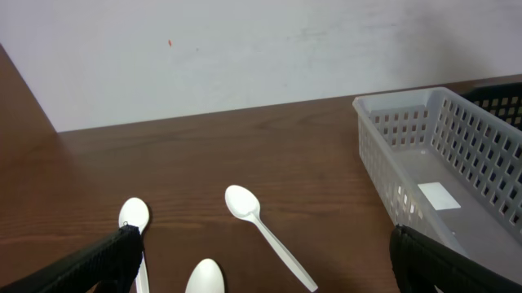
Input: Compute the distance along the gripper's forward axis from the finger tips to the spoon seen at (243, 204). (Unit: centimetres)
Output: Roughly 19.5 cm.
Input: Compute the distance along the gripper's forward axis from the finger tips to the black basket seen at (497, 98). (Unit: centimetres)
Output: Roughly 27.0 cm.
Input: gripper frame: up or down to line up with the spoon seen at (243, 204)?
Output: You'd move down.
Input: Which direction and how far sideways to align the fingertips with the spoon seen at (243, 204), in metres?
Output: From here, 0.024 m to the left.
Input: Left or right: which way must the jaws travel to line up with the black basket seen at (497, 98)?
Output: Pretty sure it's right.
